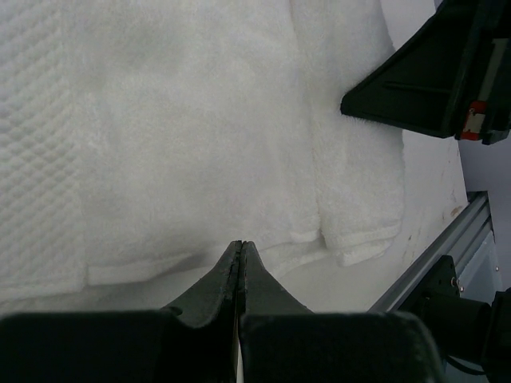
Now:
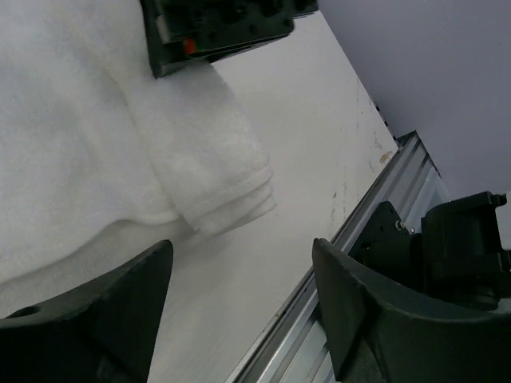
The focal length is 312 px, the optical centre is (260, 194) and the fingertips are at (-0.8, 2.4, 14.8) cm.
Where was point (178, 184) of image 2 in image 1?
[342, 211]
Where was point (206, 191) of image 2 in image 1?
[366, 226]
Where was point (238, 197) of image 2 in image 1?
[385, 237]
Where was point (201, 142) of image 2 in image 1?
[372, 184]
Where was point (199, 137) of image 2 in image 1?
[371, 179]
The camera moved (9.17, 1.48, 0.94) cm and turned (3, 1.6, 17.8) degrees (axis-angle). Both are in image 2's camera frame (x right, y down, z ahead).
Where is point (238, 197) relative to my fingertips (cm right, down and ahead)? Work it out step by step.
Match in image 1: (385, 237)
Lens distortion: small
Corrected for the turn = (385, 237) rotated by (-3, -1.6, -17.8) degrees = (385, 214)
Shift in x = 385 - 238 = 147 px
Pixels from centre = 385 - 260 = 125 px
Depth = (focal length * move right - pixels from centre * move ahead) / shift = (312 * 9.17 - 125 * 0.94) / 147 = (2861.04 - 117.5) / 147 = 2743.54 / 147 = 18.7 cm
Right of the camera = (x - centre x) * depth / focal length = (238 - 260) * 18.7 / 312 = -1.3 cm
Down from the camera = (y - centre y) * depth / focal length = (197 - 194) * 18.7 / 312 = 0.2 cm
From the fingertips = (right, down, depth) - fingertips = (-1.3, 0.2, 18.7) - (-0.8, 2.4, 14.8) = (-0.5, -2.2, 3.9) cm
Between the fingers? no
